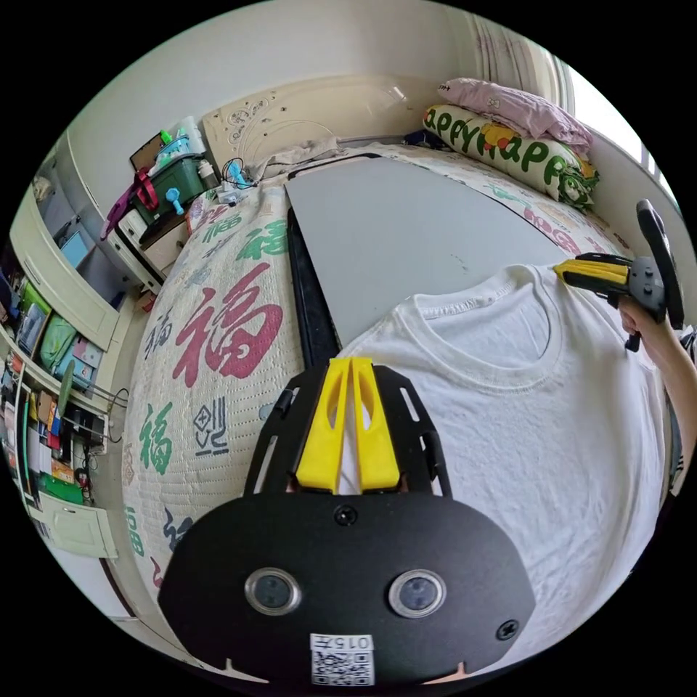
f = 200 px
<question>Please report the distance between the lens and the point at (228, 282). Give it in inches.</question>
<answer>19.0</answer>
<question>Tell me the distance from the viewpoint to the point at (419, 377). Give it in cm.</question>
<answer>25.0</answer>
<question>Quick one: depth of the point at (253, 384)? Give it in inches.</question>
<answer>12.4</answer>
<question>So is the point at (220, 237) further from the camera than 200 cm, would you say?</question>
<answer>no</answer>
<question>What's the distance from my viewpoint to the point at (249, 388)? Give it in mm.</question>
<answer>312</answer>
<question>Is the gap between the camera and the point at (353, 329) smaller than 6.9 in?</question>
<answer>no</answer>
